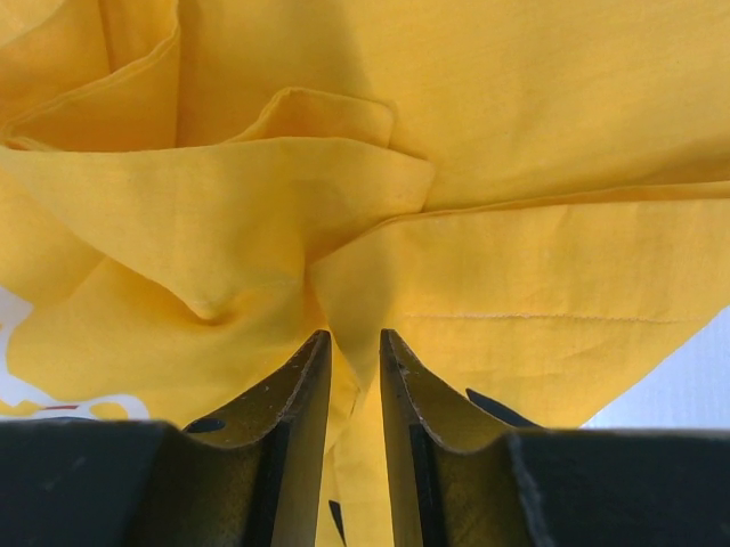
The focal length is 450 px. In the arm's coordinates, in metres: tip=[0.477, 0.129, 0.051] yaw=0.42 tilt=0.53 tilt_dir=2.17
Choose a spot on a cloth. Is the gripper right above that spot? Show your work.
Cloth: pixel (487, 179)
Spot straight below the gripper: (358, 317)
Offset right in the image ≈ 0.043 m
Offset up in the image ≈ 0.050 m
Image right, in the arm's axes = (cos(yaw), sin(yaw)) = (cos(0.42), sin(0.42)) = (0.913, 0.408)
Image up, in the arm's axes = (-sin(yaw), cos(yaw)) = (-0.408, 0.913)
Move = offset right × image right + offset up × image up = 0.043 × (0.913, 0.408) + 0.050 × (-0.408, 0.913) = (0.019, 0.063) m
Goal = tip + move = (0.477, 0.129) + (0.019, 0.063) = (0.496, 0.192) m
Distance to move = √(0.019² + 0.063²) = 0.066 m
Lined up (within 0.02 m)? 0.066 ≥ 0.02, so no
